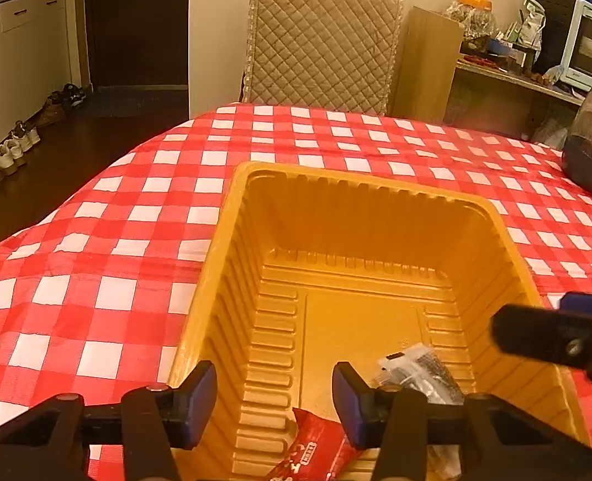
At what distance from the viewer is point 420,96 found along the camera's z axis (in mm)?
1162

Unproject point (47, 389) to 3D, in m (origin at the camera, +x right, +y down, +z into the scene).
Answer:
(-0.155, 0.091, 0.211)

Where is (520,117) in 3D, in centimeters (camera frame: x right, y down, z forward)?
(87.1, -48.6, 137.8)

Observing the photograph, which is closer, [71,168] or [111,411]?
[111,411]

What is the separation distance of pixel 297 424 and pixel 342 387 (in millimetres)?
117

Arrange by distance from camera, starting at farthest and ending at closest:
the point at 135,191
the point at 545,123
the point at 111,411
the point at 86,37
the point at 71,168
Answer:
1. the point at 86,37
2. the point at 71,168
3. the point at 545,123
4. the point at 135,191
5. the point at 111,411

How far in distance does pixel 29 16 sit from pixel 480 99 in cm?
250.0

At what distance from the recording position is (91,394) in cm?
21.4

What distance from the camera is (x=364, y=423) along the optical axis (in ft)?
0.30

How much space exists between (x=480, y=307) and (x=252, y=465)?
19.3 cm

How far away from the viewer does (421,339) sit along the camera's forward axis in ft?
0.92

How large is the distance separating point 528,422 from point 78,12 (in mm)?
3240

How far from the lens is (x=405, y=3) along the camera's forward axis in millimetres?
1176

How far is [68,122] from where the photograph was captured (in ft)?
7.60

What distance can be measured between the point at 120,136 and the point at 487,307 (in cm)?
231.5

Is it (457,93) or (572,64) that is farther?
(457,93)

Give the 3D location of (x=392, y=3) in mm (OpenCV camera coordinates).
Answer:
(281, -677, 1011)

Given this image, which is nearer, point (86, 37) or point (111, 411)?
point (111, 411)

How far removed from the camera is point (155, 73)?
277.0cm

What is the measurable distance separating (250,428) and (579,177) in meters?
0.63

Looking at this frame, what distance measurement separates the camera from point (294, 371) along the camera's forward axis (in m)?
0.25

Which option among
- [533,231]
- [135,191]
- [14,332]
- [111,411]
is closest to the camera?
[111,411]

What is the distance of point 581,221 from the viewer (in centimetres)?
46.4
